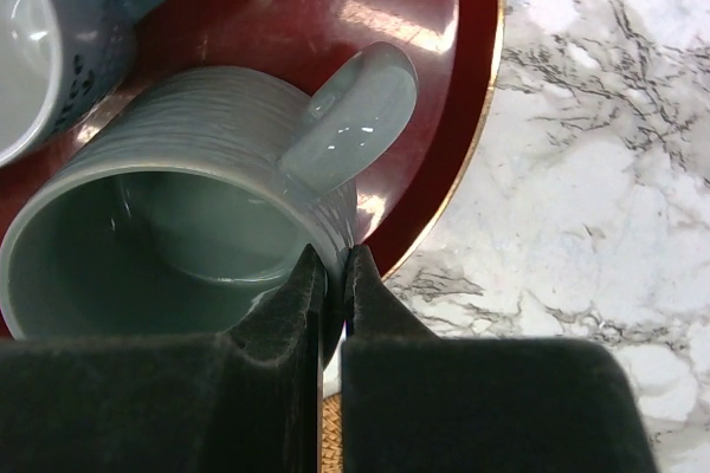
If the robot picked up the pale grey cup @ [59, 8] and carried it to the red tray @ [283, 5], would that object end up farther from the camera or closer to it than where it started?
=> farther
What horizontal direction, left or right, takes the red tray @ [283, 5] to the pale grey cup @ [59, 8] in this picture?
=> left
